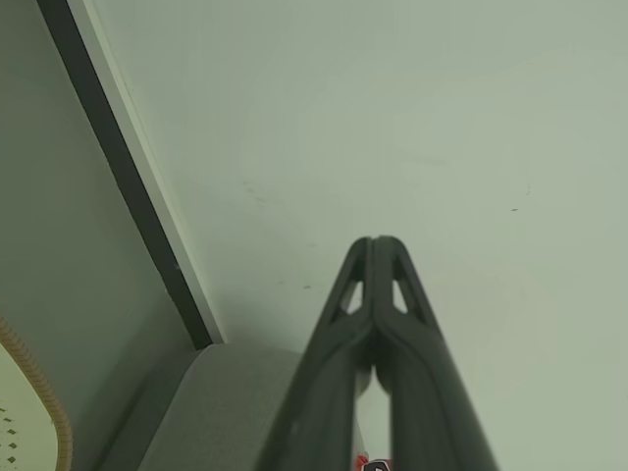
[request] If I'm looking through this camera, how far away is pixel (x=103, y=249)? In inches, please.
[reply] I'd estimate 29.1 in.
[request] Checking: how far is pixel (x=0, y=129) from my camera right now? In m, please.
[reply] I'd say 0.576 m.
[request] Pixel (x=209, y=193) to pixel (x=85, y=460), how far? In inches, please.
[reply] Just about 16.2 in.
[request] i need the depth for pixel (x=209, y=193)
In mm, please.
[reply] Close to 704 mm.
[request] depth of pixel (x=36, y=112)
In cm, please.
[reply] Estimated at 62.7 cm.
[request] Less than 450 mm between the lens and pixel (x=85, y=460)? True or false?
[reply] false
